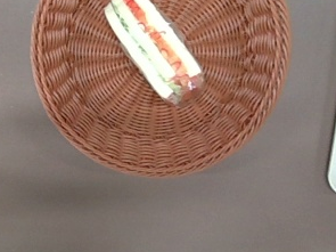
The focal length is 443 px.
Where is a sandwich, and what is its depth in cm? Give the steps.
Pixel: (154, 43)
Edge pixels: (130, 59), (172, 27)
Size in pixels = √((172 − 130)² + (59 − 27)²) = 53 px
Real size ≈ 5.4 cm
Depth = focal length × real size ÷ size in pixels = 443 × 5.4 ÷ 53 = 45.1 cm
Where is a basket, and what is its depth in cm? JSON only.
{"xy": [90, 99], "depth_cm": 57.0}
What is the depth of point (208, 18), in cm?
52.0
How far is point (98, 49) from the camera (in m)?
0.544
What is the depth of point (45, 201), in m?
0.640
